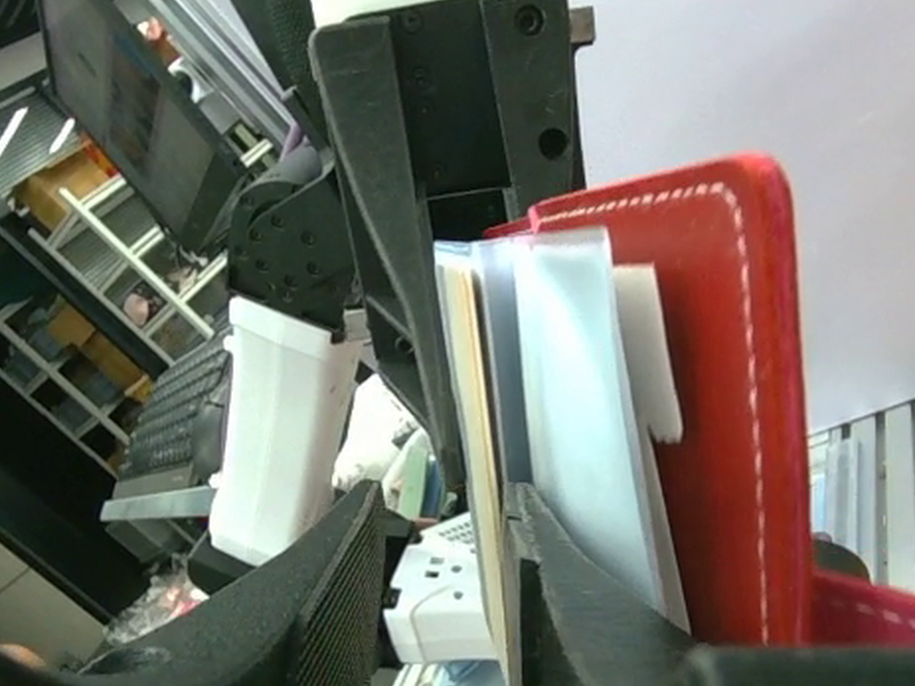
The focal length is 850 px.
My fingers vs the tan card @ x=489, y=435: how far apart, left to right, in cm? Answer: 0.8 cm to the right.
How far does the TCP still need to travel forward to reach the level of the tan card @ x=489, y=435, in cm? Answer: Approx. 1.1 cm.
